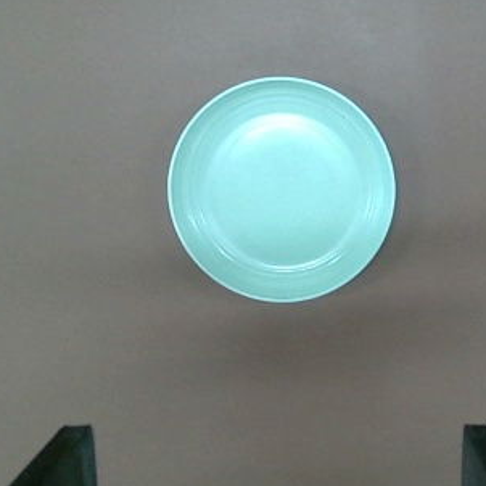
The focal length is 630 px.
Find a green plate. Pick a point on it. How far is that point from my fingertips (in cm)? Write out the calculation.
Where the fingertips would meet: pixel (281, 439), depth: about 16.4 cm
Green plate: pixel (280, 171), depth: about 55.9 cm
Ahead = object depth - fingertip depth = 55.9 - 16.4 = 39.5 cm
Right of the fingertips: about -2.5 cm
Down from the fingertips: about -9.1 cm
Straight-line distance = sqrt(ahead^2 + right^2 + down^2) = sqrt(39.5^2 + (-2.5)^2 + (-9.1)^2) = 40.6 cm
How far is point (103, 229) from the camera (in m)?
0.574
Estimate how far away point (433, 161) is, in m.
0.566
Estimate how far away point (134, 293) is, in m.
0.582
